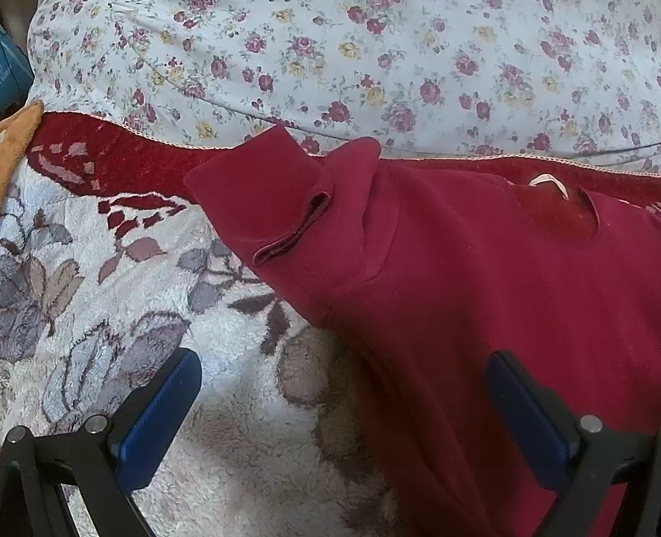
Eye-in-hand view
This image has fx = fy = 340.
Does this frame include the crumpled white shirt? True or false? false
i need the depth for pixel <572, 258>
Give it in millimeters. 204
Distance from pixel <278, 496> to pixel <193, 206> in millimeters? 272
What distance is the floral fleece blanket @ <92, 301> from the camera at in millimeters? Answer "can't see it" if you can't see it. 225
